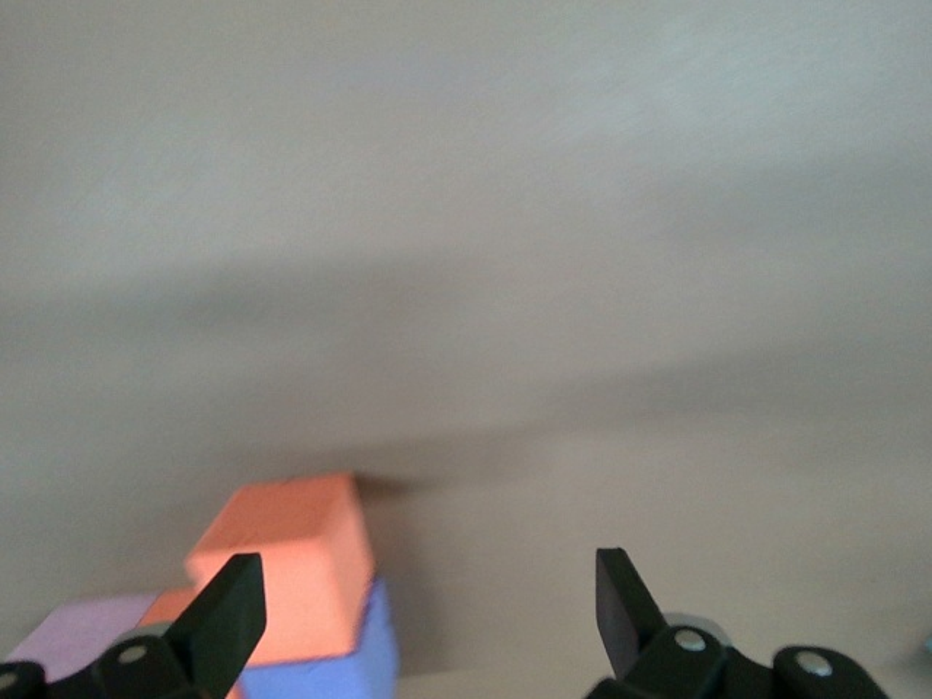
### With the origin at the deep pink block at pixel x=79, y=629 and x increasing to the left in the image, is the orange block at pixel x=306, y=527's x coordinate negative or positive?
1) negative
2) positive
1

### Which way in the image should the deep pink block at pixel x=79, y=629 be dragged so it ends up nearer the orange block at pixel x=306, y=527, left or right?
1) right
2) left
1

